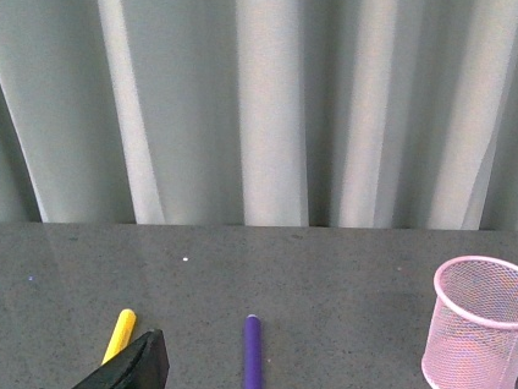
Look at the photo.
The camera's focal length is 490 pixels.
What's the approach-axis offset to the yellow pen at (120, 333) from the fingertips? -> 27.4 centimetres
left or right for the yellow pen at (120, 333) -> left
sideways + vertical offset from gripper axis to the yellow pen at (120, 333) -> left 18.8 centimetres, then down 22.4 centimetres
